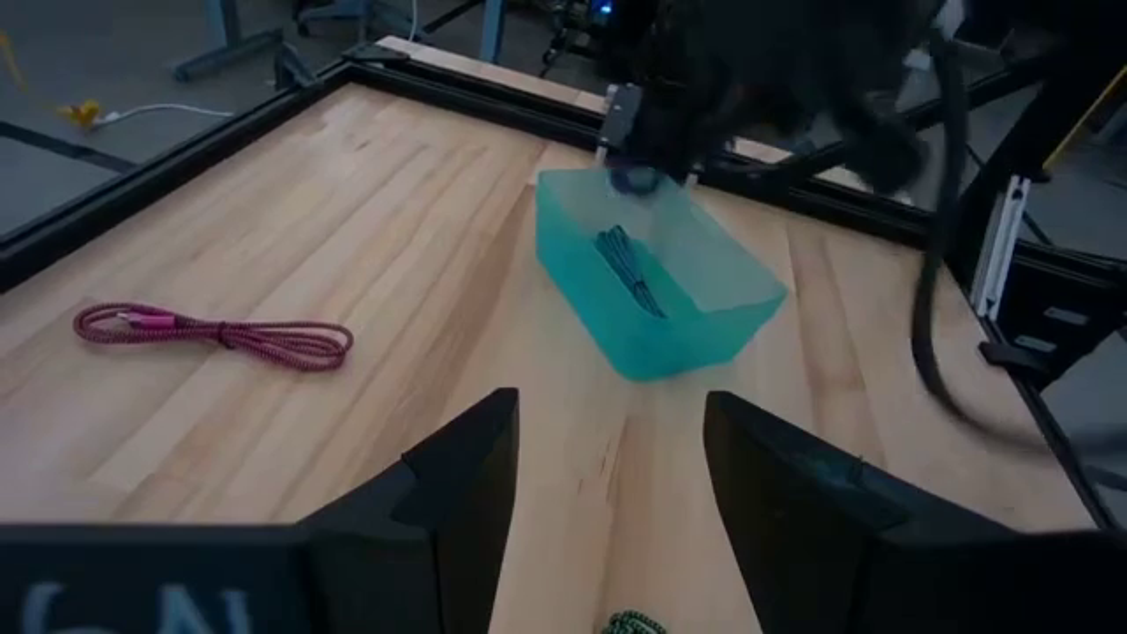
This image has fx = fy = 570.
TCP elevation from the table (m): 0.200
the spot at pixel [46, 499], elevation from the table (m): 0.000
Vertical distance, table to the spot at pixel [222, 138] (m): 0.015
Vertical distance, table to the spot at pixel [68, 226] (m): 0.016
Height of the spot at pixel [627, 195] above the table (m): 0.046
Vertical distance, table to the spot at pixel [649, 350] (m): 0.035
